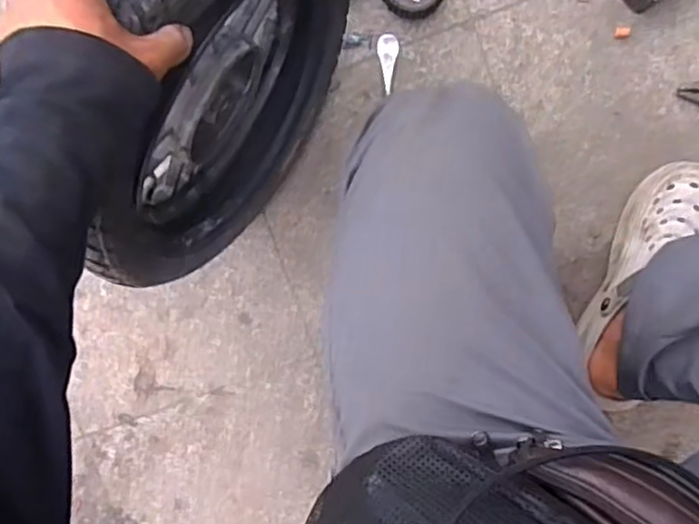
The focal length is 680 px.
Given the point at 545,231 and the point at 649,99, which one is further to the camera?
the point at 649,99

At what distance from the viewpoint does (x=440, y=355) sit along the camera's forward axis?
0.471 m

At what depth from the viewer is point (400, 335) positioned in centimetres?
48.2

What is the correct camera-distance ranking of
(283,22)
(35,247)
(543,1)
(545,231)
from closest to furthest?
1. (35,247)
2. (545,231)
3. (283,22)
4. (543,1)

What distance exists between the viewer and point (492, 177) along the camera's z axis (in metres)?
0.506

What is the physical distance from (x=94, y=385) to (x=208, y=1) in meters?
0.518

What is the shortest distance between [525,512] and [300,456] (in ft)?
1.572

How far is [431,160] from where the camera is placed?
1.659 ft

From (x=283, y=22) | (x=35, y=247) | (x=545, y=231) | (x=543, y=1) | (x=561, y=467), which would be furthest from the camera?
(x=543, y=1)

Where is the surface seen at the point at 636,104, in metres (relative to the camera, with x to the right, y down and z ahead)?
(0.330, -0.179, 0.777)

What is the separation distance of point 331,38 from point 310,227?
0.219 m

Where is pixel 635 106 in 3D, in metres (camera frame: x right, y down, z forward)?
(0.328, -0.177, 0.778)

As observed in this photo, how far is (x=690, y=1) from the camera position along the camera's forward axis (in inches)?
29.70

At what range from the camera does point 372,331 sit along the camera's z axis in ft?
1.629

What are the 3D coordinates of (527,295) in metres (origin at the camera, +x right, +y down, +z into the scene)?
(0.130, 0.025, 0.490)

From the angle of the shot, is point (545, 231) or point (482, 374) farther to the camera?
point (545, 231)

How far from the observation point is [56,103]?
38.4 centimetres

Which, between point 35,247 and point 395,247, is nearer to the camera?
point 35,247

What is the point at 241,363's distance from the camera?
0.817 metres

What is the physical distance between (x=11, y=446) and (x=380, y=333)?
0.812 feet

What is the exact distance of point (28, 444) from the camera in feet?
1.136

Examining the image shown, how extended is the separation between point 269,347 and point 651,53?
0.556m

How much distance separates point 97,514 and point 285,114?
20.95 inches
